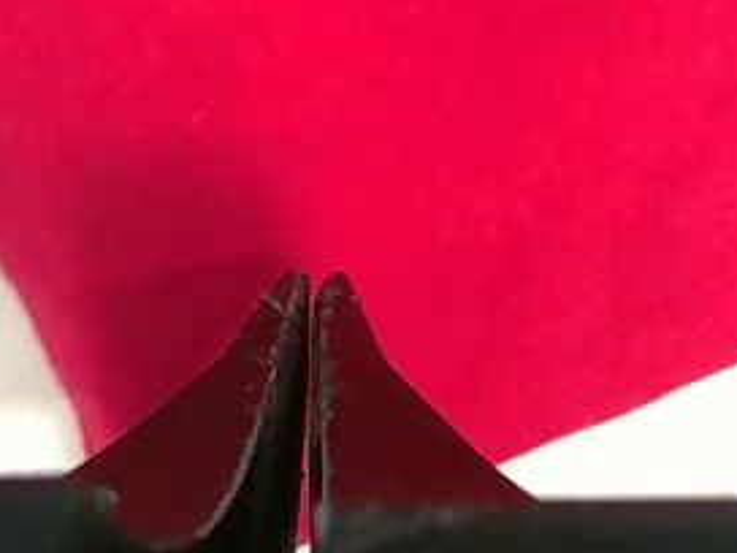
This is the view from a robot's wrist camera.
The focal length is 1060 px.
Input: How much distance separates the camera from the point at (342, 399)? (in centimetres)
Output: 10 centimetres
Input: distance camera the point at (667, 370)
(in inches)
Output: 8 inches
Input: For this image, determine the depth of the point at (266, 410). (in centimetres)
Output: 10 centimetres
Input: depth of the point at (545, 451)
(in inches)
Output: 8 inches
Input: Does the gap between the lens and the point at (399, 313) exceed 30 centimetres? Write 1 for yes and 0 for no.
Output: 0
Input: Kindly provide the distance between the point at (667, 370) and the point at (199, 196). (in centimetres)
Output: 9 centimetres
